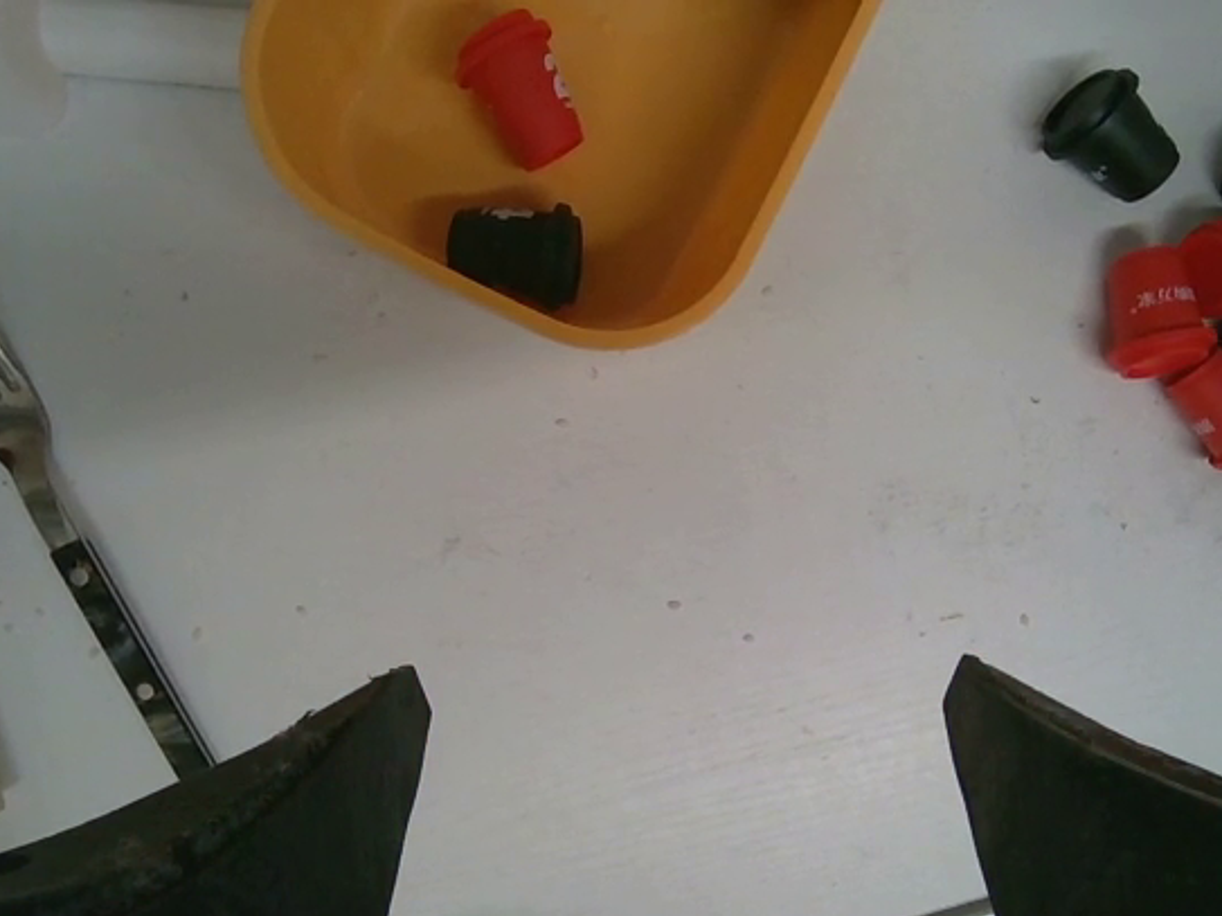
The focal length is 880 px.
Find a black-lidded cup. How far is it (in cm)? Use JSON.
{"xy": [1101, 129], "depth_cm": 31.7}
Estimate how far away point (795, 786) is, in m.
0.35
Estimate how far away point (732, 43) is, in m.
0.33
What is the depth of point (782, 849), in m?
0.35
